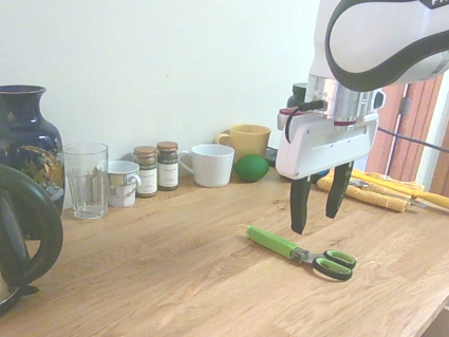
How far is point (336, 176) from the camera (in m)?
0.649
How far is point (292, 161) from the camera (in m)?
0.531
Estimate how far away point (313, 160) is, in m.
0.551
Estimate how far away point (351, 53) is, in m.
0.403
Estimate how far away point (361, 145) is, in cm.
62.7
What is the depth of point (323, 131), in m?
0.544
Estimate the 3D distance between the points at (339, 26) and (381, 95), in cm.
21.2
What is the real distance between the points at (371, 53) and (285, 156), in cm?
17.5
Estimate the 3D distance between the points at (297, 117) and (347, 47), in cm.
12.5
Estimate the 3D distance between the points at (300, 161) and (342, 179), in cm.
14.3
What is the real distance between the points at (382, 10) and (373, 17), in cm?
1.0
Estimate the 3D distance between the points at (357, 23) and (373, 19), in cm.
1.5
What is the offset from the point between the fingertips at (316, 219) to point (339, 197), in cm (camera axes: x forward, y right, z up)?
0.3, 3.8, 3.6
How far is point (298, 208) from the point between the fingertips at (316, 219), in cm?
6.3
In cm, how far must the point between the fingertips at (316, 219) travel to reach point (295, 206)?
6.4
